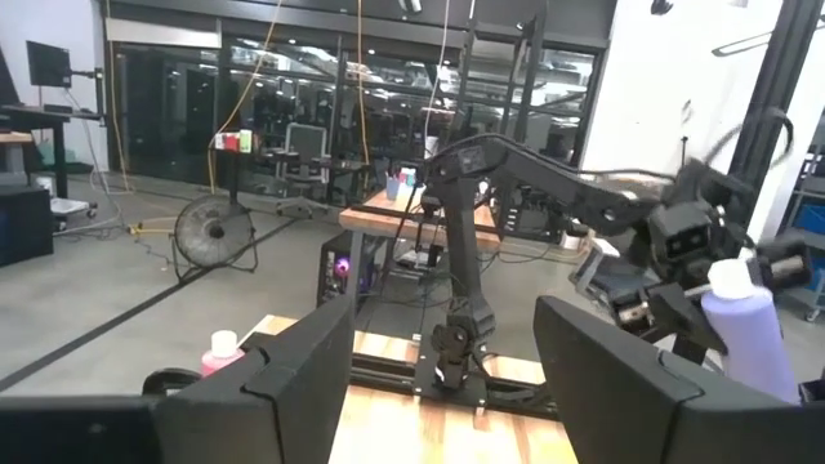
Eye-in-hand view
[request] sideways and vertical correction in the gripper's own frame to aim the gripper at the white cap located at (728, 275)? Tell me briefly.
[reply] You'd move 26.5 centimetres right and 10.1 centimetres down.
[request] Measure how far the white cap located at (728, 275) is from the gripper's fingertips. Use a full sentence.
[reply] Distance from the claw tips to the white cap located at (728, 275) is estimated at 36.8 centimetres.
